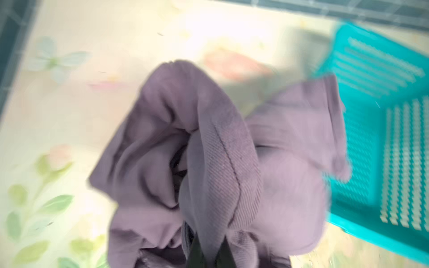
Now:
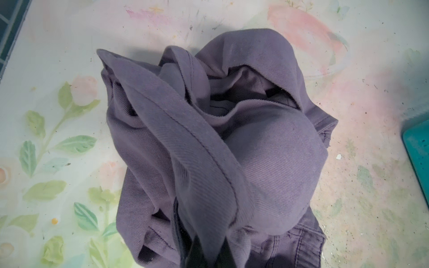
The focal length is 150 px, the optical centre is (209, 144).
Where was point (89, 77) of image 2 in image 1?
[62, 144]
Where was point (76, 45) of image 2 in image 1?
[49, 121]
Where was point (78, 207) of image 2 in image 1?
[61, 261]
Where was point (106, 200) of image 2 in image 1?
[87, 248]
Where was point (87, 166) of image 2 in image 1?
[67, 221]
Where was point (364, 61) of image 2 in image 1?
[291, 78]
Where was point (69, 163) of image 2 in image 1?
[51, 223]
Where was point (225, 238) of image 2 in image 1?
on the gripper
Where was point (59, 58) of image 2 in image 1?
[36, 135]
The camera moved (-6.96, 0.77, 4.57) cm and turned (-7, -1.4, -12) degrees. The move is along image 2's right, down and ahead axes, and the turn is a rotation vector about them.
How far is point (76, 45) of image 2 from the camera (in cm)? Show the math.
Same point in image 1: (49, 121)
Lens distortion: small, but non-square pixels can throw off triangulation
Depth by eye: about 23.4 cm
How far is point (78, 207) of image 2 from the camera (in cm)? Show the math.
Same point in image 1: (61, 261)
Lens distortion: small, but non-square pixels can throw off triangulation
Depth by eye: about 21.8 cm
